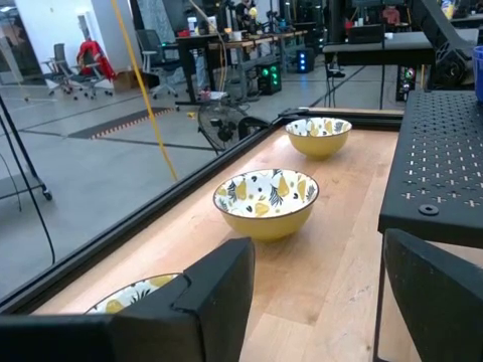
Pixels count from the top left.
Query: Depth of the bowl at x=265, y=199 from the viewer? Answer in cm. Digits only.
Result: 43.5
Query: Checking alignment with the bowl at x=265, y=199: does the arm go left or right?
Result: left
